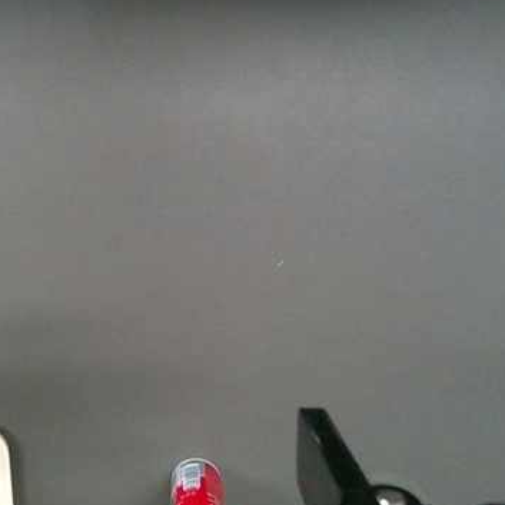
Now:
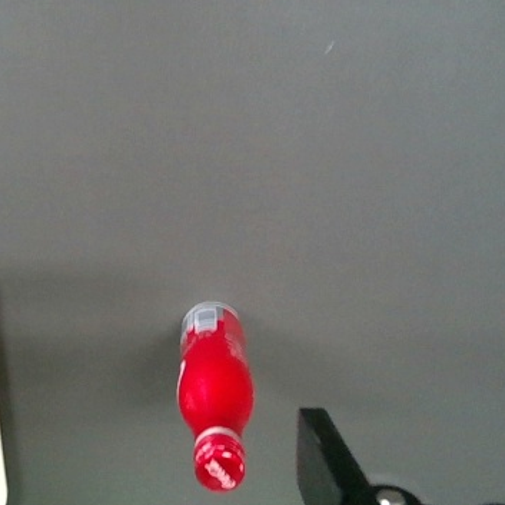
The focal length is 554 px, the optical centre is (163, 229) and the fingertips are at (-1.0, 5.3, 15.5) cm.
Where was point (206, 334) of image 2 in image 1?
[192, 491]
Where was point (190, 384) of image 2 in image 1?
out of view
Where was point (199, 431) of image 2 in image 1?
out of view
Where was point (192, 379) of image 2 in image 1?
out of view
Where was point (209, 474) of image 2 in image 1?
out of view
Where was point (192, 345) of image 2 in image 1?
[181, 502]
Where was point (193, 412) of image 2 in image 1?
out of view
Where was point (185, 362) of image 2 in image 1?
out of view
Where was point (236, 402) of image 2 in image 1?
out of view
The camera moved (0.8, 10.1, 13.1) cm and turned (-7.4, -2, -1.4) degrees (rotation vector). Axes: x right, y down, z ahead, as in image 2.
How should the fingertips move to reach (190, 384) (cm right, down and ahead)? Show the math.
In image 1: out of view, so can't triangulate
Depth ≈ 35.3 cm
Right of the camera = (x − centre x) × depth / focal length = (190 − 163) × 35.3 / 554 = 1.7 cm
Down from the camera = (y − centre y) × depth / focal length = (384 − 229) × 35.3 / 554 = 9.9 cm
Offset = (right, down, depth) − fingertips = (1.7, 9.9, 35.3) − (-1.0, 5.3, 15.5) = (2.7, 4.6, 19.8) cm
Between the fingers? no
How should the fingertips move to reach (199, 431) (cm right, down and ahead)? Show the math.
In image 1: out of view, so can't triangulate
Depth ≈ 33.4 cm
Right of the camera = (x − centre x) × depth / focal length = (199 − 163) × 33.4 / 554 = 2.2 cm
Down from the camera = (y − centre y) × depth / focal length = (431 − 229) × 33.4 / 554 = 12.2 cm
Offset = (right, down, depth) − fingertips = (2.2, 12.2, 33.4) − (-1.0, 5.3, 15.5) = (3.2, 6.9, 17.9) cm
Between the fingers? no
